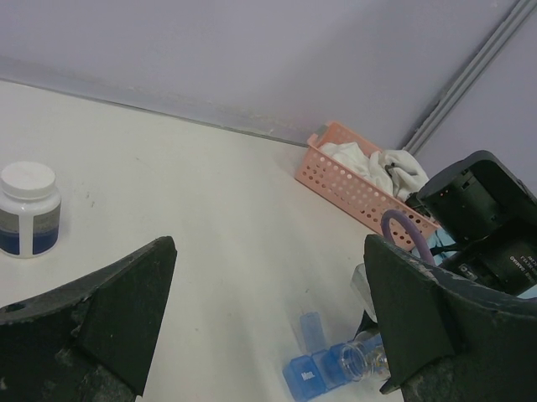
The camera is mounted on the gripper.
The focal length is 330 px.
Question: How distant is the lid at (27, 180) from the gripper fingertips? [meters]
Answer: 0.250

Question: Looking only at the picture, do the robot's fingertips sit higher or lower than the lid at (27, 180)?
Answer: lower

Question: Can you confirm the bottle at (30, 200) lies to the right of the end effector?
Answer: no

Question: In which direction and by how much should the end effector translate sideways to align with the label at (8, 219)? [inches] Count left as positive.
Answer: 9.0

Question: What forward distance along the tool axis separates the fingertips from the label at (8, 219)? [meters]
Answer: 0.089

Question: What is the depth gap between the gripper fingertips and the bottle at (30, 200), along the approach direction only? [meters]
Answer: 0.101

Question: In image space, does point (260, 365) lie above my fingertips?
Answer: no

